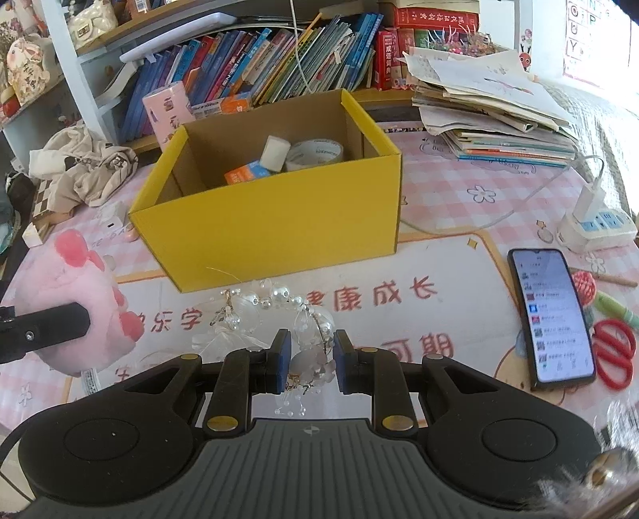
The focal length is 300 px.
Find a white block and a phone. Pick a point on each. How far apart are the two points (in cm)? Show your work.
White block: pixel (276, 154), depth ≈ 36.6 cm
Phone: pixel (549, 315), depth ≈ 21.5 cm
Difference across the image ≈ 33.5 cm
Depth difference = 36.6 - 21.5 = 15.1 cm
Total distance = √(difference across the image² + depth difference²) = √(33.5² + 15.1²) = 36.7 cm
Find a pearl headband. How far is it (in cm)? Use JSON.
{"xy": [281, 293], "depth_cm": 15.4}
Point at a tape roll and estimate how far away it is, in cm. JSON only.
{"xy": [316, 154], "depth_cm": 42.7}
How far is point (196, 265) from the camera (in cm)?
28.4
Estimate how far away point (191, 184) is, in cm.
38.1
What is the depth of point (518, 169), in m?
0.391
